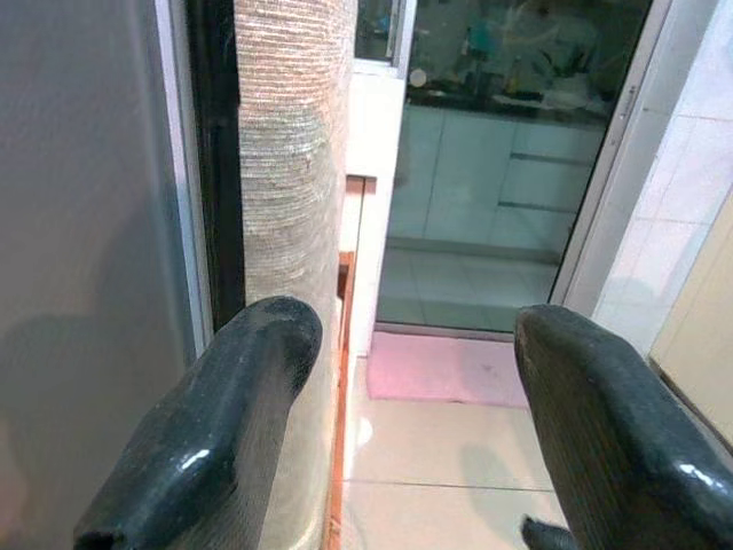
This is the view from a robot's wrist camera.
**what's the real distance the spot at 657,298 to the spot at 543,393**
122.5 centimeters

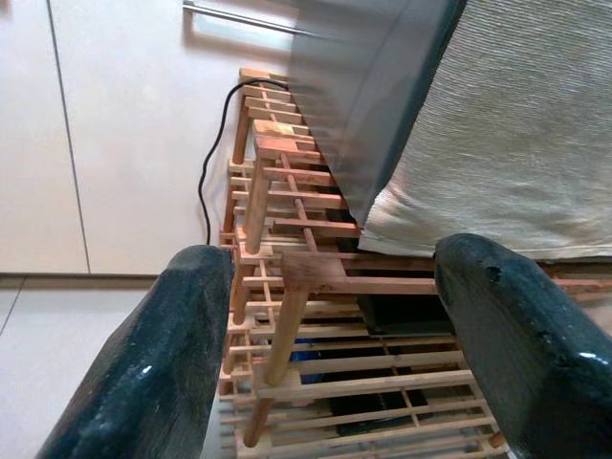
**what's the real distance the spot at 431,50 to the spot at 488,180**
11.3 centimeters

